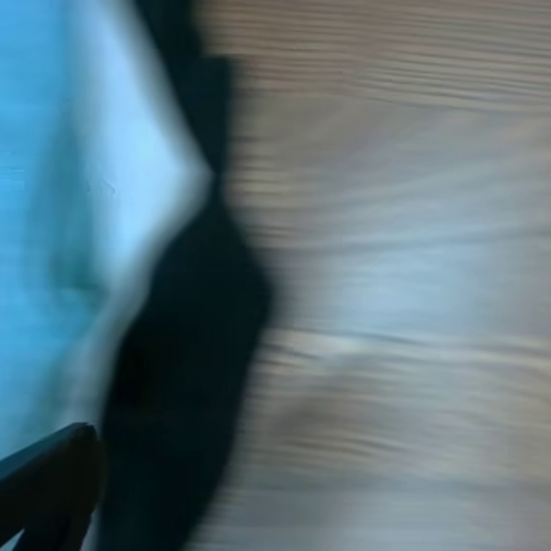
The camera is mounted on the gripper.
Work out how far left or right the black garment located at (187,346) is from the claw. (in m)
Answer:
Something like 0.075 m to the left.
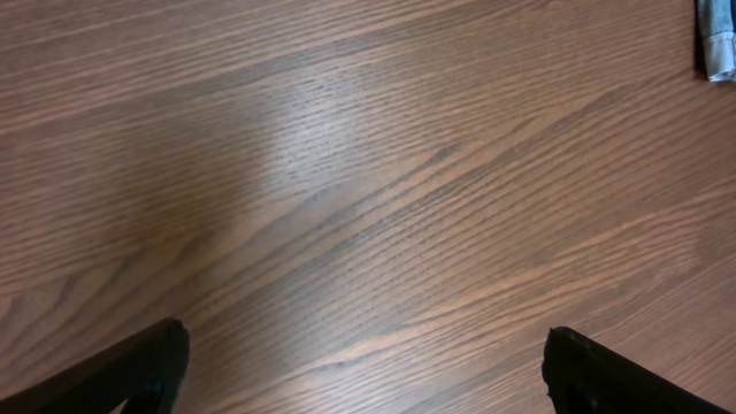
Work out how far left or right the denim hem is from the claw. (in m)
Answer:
Something like 0.306 m to the right.
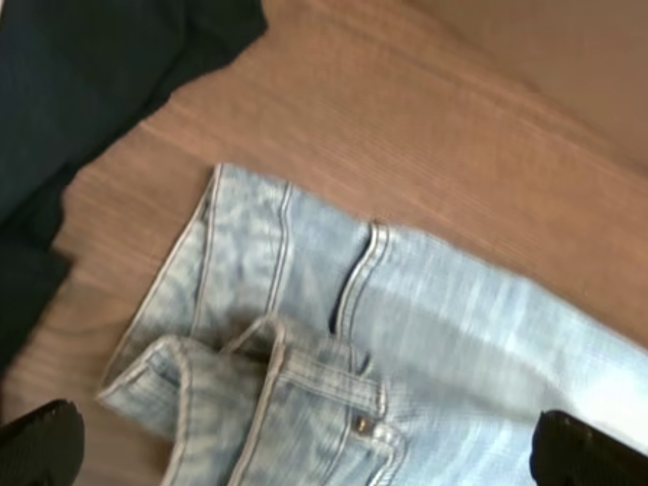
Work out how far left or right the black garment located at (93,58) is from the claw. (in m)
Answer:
Something like 0.103 m to the left.
